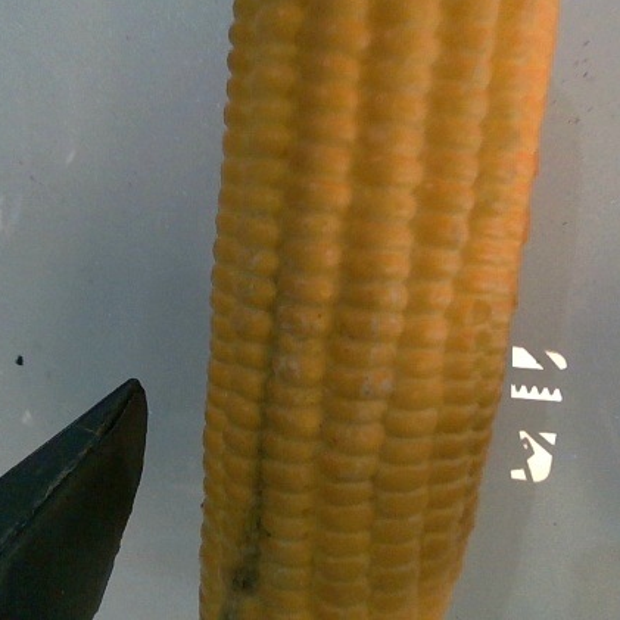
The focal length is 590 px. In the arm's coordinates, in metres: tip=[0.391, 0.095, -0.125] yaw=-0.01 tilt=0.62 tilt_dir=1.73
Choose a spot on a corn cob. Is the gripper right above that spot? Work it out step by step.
Corn cob: at (370, 208)
Going straight down, the gripper lands at: (385, 404)
Gap right in the picture ≈ -0.001 m
Gap up in the picture ≈ 0.028 m
Picture right, in the arm's axes = (cos(yaw), sin(yaw)) = (cos(-0.01), sin(-0.01)) = (1.000, -0.010)
Picture up, in the arm's axes = (-sin(yaw), cos(yaw)) = (0.010, 1.000)
Move = gap right × picture right + gap up × picture up = -0.001 × (1.000, -0.010) + 0.028 × (0.010, 1.000) = (-0.001, 0.028) m
Goal = tip + move = (0.391, 0.095) + (-0.001, 0.028) = (0.390, 0.123) m
Length of the move = √((-0.001)² + 0.028²) = 0.028 m
Lined up (within 0.02 m)? 0.028 ≥ 0.02, so no
